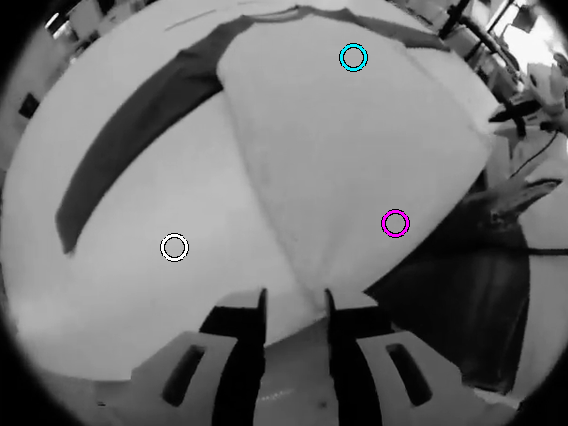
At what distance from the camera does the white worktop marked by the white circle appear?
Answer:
5.9 inches
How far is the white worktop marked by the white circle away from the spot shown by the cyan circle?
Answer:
12.5 inches
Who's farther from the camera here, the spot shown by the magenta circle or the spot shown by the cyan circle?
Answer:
the spot shown by the cyan circle
